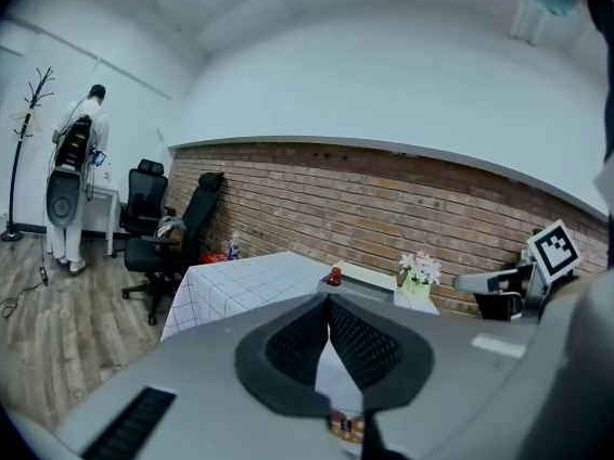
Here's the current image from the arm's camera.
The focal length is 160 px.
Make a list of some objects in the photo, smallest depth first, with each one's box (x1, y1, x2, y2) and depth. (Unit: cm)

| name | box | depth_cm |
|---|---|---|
| white desk | [162, 252, 439, 458] | 37.3 |
| red object | [327, 267, 342, 286] | 48.3 |
| clear plastic bottle | [228, 231, 240, 260] | 98.9 |
| red object | [201, 253, 228, 264] | 100.3 |

